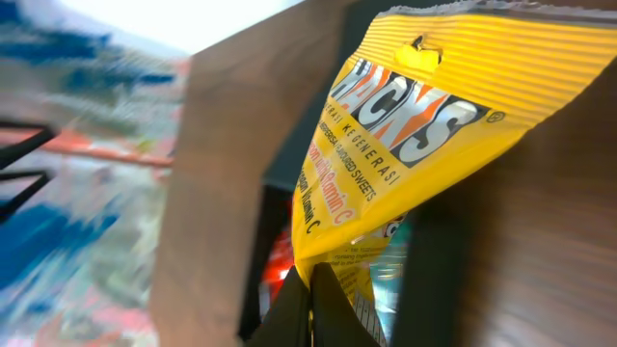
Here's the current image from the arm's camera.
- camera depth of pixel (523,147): 225 mm.
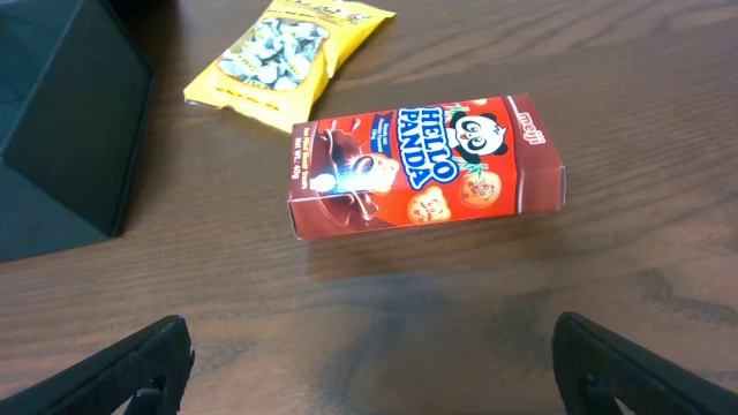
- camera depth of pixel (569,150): 237 mm.
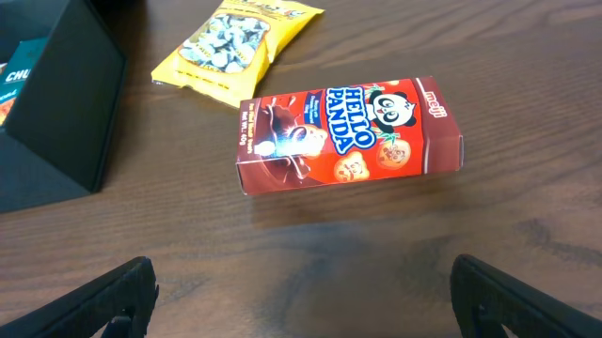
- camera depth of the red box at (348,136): 191 mm.
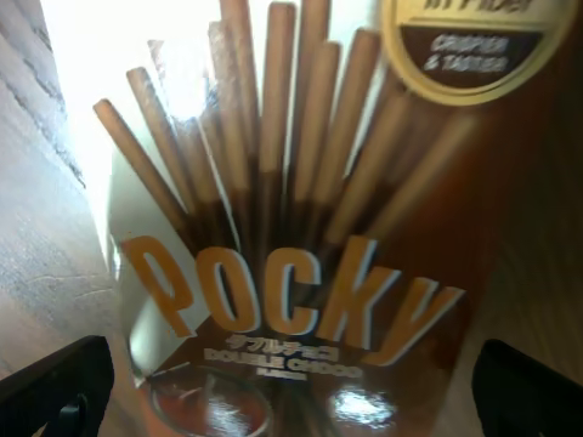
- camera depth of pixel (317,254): 71 mm.
